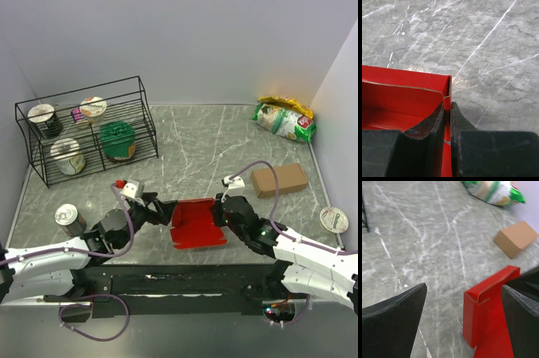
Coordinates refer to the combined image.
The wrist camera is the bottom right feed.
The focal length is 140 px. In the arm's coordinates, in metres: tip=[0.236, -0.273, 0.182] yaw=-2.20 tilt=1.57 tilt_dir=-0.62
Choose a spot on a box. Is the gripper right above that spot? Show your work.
Box: pixel (478, 321)
Where the gripper would land: (429, 331)
Error right in the picture ≈ 0.041 m
Error up in the picture ≈ -0.014 m (measured parallel to the ground, though from here the point appears above the landing spot)
Picture right, in the arm's axes = (cos(yaw), sin(yaw)) = (cos(-2.20), sin(-2.20)) = (-0.589, -0.808)
Picture up, in the arm's axes = (-sin(yaw), cos(yaw)) = (0.808, -0.589)
Move = error right × picture right + error up × picture up = 0.041 × (-0.589, -0.808) + (-0.014) × (0.808, -0.589) = (-0.035, -0.025) m
Target = tip + move = (0.236, -0.273) + (-0.035, -0.025) = (0.201, -0.298) m
Length of the move = √((-0.035)² + (-0.025)²) = 0.043 m
Lined up (within 0.02 m)? 0.043 ≥ 0.02, so no
